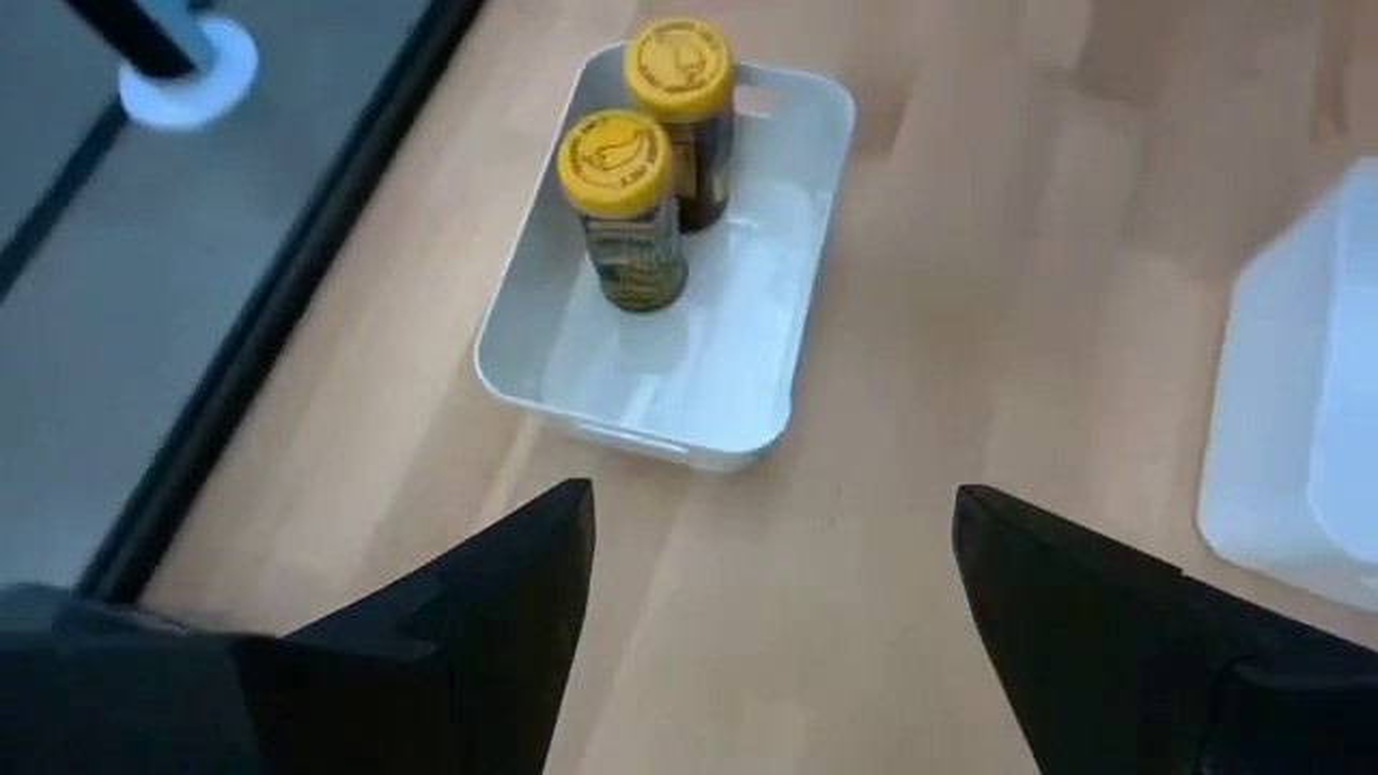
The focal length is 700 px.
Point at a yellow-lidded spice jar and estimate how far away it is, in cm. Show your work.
Location: (614, 147)
Opposite edges: (579, 217), (675, 204)
Size in pixels = √((675 − 579)² + (217 − 204)²) = 97 px
Physical size ≈ 4.3 cm
Depth = focal length × physical size ÷ size in pixels = 700 × 4.3 ÷ 97 = 31.0 cm
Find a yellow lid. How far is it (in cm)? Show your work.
Location: (677, 65)
Opposite edges: (625, 69), (730, 69)
Size in pixels = 730 − 625 = 105 px
Physical size ≈ 4.7 cm
Depth = focal length × physical size ÷ size in pixels = 700 × 4.7 ÷ 105 = 31.3 cm
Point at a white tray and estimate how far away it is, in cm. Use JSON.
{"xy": [662, 384], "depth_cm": 37.5}
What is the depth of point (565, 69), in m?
0.45
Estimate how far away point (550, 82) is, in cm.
44.5
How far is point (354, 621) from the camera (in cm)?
6.3
